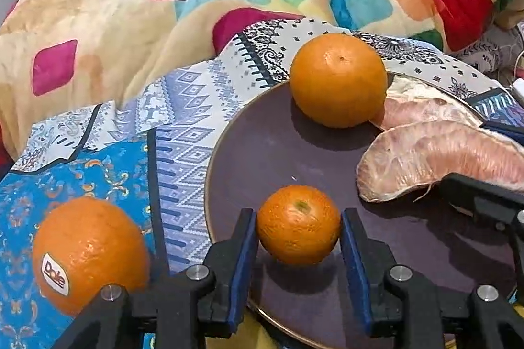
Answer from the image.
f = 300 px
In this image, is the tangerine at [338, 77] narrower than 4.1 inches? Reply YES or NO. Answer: YES
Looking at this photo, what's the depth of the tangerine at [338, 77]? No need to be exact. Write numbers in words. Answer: seven inches
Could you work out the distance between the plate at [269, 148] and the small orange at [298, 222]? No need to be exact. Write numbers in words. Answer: three inches
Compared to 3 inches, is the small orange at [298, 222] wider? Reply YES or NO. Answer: NO
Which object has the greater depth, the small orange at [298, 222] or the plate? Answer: the plate
